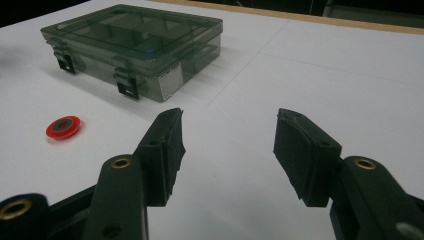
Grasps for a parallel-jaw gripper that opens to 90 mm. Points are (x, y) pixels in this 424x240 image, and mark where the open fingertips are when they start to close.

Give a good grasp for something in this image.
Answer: [[36, 145], [92, 117]]

